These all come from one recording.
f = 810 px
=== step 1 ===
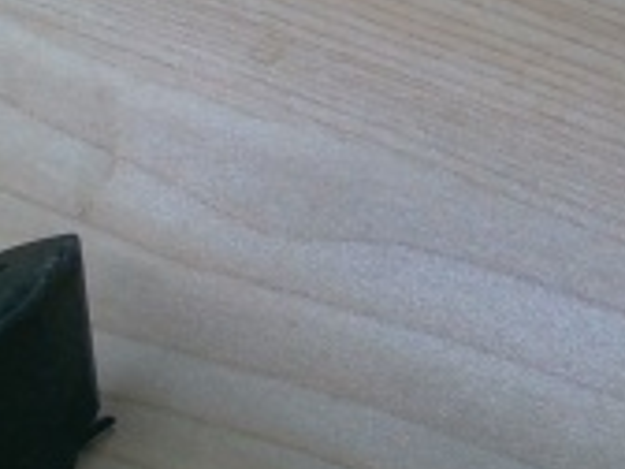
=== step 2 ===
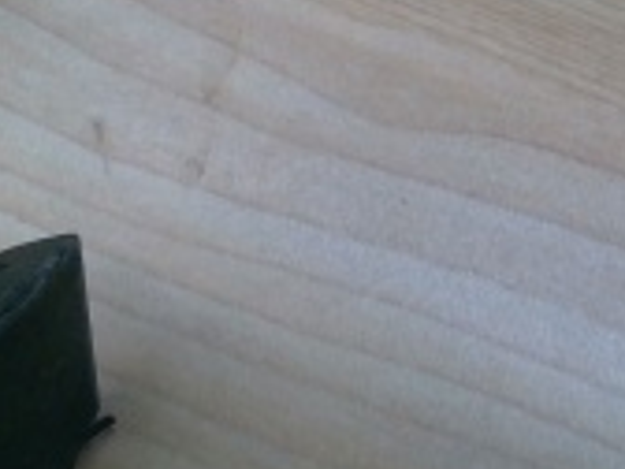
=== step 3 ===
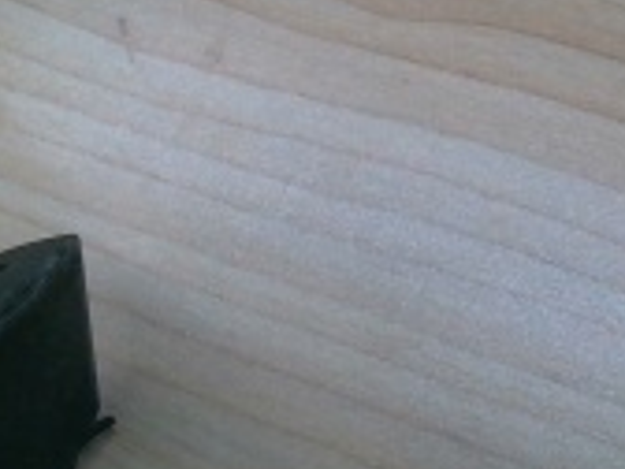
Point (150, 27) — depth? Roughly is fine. 129 mm
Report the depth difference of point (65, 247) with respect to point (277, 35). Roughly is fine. -45 mm
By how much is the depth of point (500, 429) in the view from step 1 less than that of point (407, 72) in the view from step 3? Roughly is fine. 25 mm
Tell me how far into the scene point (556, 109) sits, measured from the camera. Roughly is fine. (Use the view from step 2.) 118 mm
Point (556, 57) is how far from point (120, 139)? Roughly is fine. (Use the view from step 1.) 67 mm
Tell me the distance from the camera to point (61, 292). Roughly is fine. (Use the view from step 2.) 81 mm
